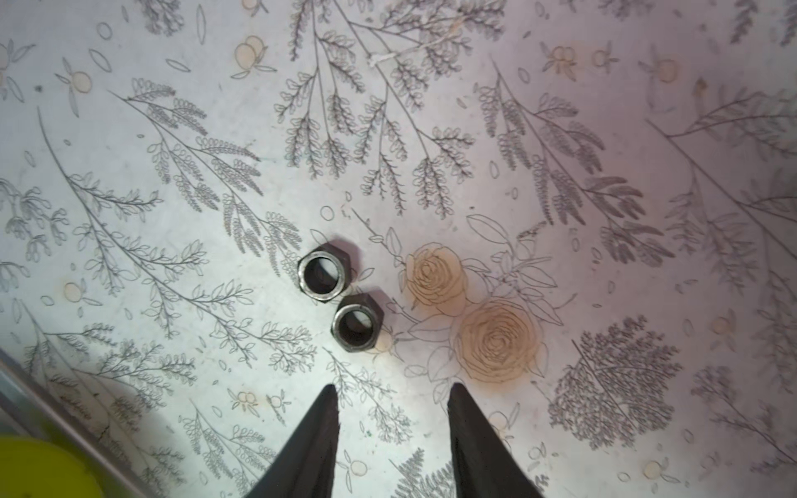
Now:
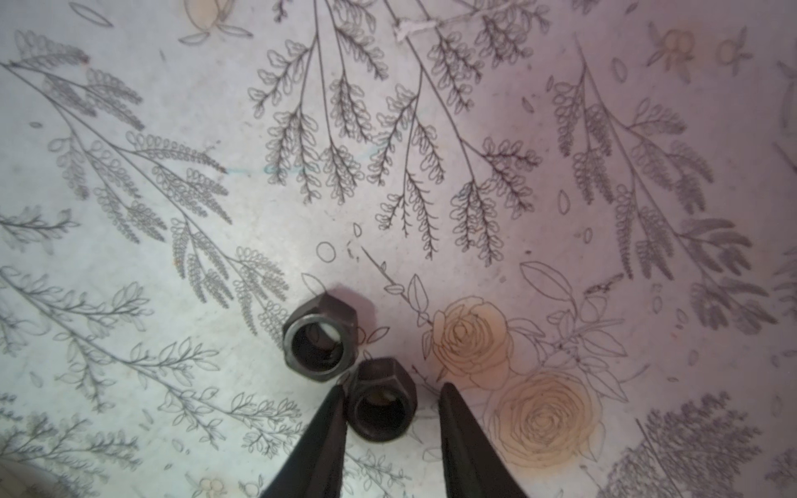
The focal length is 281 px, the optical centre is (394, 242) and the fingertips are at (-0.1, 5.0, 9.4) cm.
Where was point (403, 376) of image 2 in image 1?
[384, 302]
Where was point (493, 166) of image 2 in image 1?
[441, 146]
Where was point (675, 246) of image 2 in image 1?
[583, 199]
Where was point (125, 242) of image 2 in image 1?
[192, 212]
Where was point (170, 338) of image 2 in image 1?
[220, 280]
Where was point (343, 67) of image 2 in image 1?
[335, 86]
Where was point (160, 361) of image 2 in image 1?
[212, 298]
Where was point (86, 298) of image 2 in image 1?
[164, 252]
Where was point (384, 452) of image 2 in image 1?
[374, 369]
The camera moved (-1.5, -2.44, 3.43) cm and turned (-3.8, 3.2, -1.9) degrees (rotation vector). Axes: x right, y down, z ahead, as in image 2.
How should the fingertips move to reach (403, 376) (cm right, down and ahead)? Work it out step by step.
In image 1: (384, 302)
Lens distortion: small
Corrected for the turn = (384, 302) rotated by (3.8, -3.2, 1.9) degrees = (367, 282)
Shift in y = 282 − 376 = -94 px
Pixels from centre = 282 − 242 = 40 px
Depth = (focal length × move down − pixels from centre × move ahead) ÷ shift = (281 × (-2.44) − 40 × 3.43) ÷ (-94) = (-685.64 − 137.2) ÷ (-94) = -822.84 ÷ (-94) = 8.8 cm
Right of the camera ≈ 0.3 cm
Down from the camera ≈ 3.9 cm
Offset = (right, down, depth) − fingertips = (0.3, 3.9, 8.8) − (-0.1, 5.0, 9.4) = (0.4, -1.1, -0.6) cm
Is that point where the fingertips would close? maybe
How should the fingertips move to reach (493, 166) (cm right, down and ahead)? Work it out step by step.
In image 1: (441, 146)
Lens distortion: small
Corrected for the turn = (441, 146) rotated by (3.8, -3.2, 1.9) degrees = (429, 127)
Shift in x = 429 − 493 = -64 px
Pixels from centre = 429 − 394 = 35 px
Depth = (focal length × move right − pixels from centre × move ahead) ÷ shift = (281 × (-1.5) − 35 × 3.43) ÷ (-64) = (-421.5 − 120.05) ÷ (-64) = -541.55 ÷ (-64) = 8.5 cm
Right of the camera = (x − centre x) × depth ÷ focal length = (493 − 394) × 8.5 ÷ 281 = 3.0 cm
Down from the camera = (y − centre y) × depth ÷ focal length = (166 − 242) × 8.5 ÷ 281 = -2.3 cm
Offset = (right, down, depth) − fingertips = (3.0, -2.3, 8.5) − (-0.1, 5.0, 9.4) = (3.1, -7.3, -0.9) cm
Is that point where the fingertips would close? no
